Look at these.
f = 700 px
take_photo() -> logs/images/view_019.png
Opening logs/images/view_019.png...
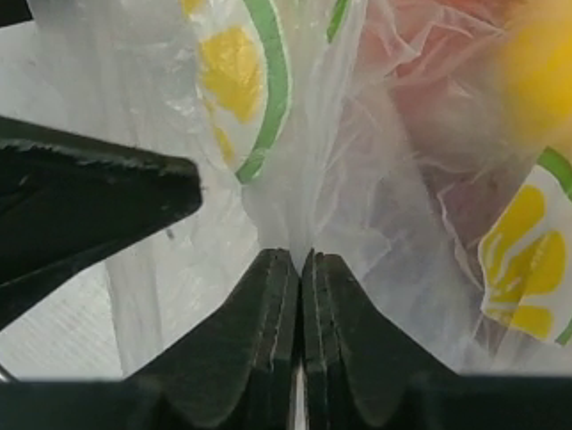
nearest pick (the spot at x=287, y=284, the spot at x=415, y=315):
The spot at x=287, y=284.
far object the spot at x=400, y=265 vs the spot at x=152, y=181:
The spot at x=400, y=265.
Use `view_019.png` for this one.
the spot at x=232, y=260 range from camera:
31.0cm.
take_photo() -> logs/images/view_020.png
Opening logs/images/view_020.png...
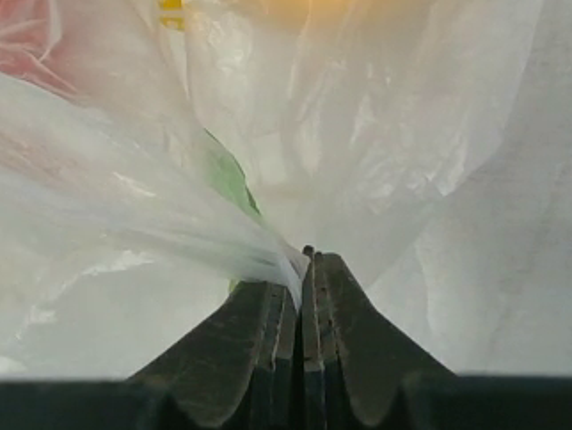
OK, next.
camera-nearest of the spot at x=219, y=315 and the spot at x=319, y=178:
The spot at x=219, y=315.
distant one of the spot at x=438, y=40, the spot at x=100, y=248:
The spot at x=100, y=248.
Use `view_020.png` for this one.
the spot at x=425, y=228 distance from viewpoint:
24.4cm.
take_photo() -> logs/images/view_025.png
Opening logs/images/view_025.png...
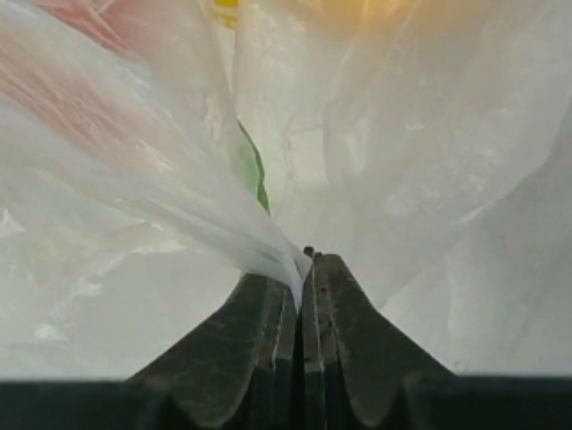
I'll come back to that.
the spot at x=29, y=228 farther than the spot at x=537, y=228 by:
7.6cm.
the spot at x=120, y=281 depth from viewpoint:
30.1cm.
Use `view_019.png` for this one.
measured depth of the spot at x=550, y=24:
24.6cm.
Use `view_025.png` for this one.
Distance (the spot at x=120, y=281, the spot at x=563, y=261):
17.8cm.
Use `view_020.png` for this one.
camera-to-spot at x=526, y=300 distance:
23.8cm.
